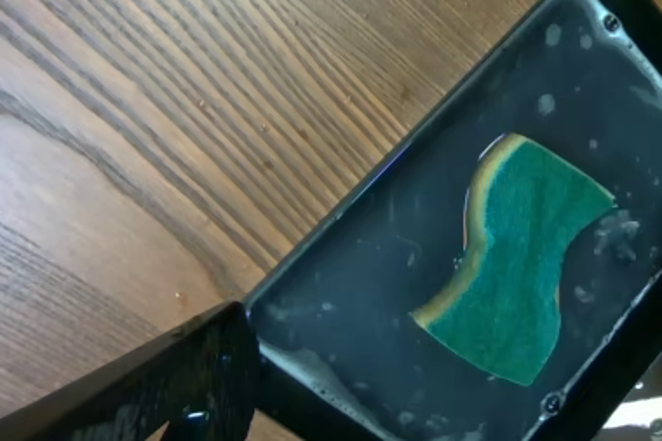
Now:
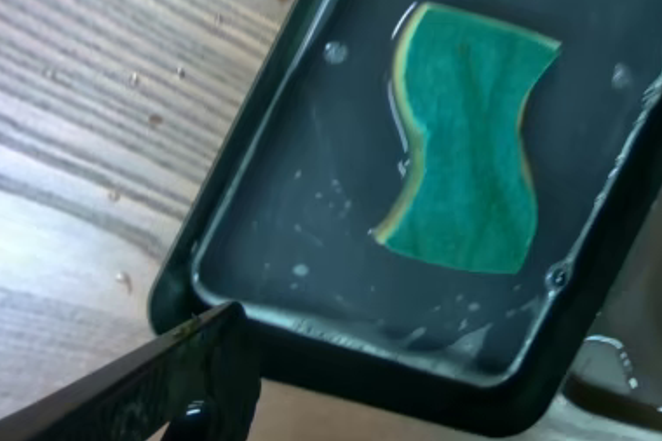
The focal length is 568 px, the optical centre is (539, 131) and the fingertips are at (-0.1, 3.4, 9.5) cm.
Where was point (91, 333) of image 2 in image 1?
[131, 341]
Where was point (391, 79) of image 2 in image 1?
[470, 189]
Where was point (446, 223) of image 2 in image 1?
[484, 325]
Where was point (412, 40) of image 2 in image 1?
[503, 163]
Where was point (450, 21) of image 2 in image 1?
[540, 156]
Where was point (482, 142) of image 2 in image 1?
[533, 261]
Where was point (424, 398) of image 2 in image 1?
out of view
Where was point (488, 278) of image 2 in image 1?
[504, 384]
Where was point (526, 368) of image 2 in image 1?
out of view
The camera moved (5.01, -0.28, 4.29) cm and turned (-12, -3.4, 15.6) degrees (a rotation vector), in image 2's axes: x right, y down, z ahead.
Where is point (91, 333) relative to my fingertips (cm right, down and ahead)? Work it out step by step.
Match in image 1: (131, 341)
Lens distortion: small
Corrected for the turn = (131, 341) rotated by (12, 3.4, -15.6) degrees = (253, 296)
Parallax in x = 253 - 91 = 162 px
Pixels from centre = 253 - 539 = -286 px
Depth = (focal length * move right - pixels from centre * move ahead) / parallax = (568 * 5.01 - (-286) * 4.29) / 162 = (2845.68 - (-1226.94)) / 162 = 4072.62 / 162 = 25.1 cm
Right of the camera ~ -20.1 cm
Down from the camera ~ 9.1 cm
From the fingertips = (right, down, depth) - fingertips = (-20.1, 9.1, 25.1) - (-0.1, 3.4, 9.5) = (-20.0, 5.7, 15.6) cm
Between the fingers? no
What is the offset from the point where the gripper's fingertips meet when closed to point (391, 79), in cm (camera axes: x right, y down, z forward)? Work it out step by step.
Match in image 1: (470, 189)
Lens distortion: small
Corrected for the turn = (470, 189) rotated by (12, 3.4, -15.6) degrees = (506, 83)
Parallax in x = 506 - 391 = 115 px
Pixels from centre = 506 - 539 = -33 px
Depth = (focal length * move right - pixels from centre * move ahead) / parallax = (568 * 5.01 - (-33) * 4.29) / 115 = (2845.68 - (-141.57)) / 115 = 2987.25 / 115 = 26.0 cm
Right of the camera = (x - centre x) * depth / focal length = (391 - 539) * 26.0 / 568 = -6.8 cm
Down from the camera = (y - centre y) * depth / focal length = (79 - 131) * 26.0 / 568 = -2.4 cm
From the fingertips = (right, down, depth) - fingertips = (-6.8, -2.4, 26.0) - (-0.1, 3.4, 9.5) = (-6.7, -5.8, 16.5) cm
Between the fingers? no
